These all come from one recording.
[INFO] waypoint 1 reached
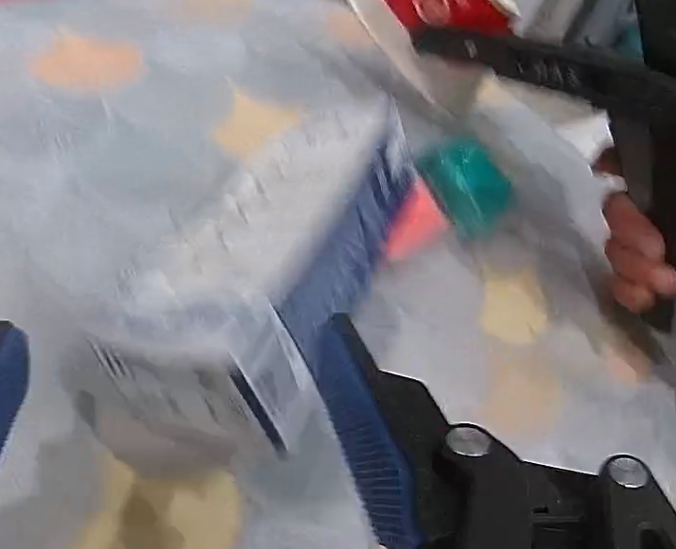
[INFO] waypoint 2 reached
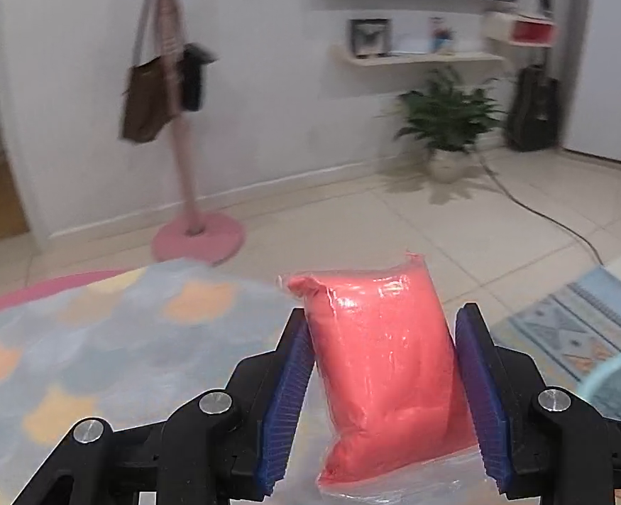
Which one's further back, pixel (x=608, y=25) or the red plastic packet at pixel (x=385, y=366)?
pixel (x=608, y=25)
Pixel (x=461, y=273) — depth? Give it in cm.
149.5
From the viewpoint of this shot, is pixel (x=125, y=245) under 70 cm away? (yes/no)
No
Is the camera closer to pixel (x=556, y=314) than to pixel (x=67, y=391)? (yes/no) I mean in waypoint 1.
No
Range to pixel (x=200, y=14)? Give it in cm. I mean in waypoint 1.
32.1
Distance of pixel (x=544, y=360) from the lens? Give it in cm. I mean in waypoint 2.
67.5
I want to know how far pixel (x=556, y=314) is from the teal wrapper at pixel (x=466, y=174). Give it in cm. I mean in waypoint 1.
9.5
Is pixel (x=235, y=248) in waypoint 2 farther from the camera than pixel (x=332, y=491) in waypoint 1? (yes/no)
Yes
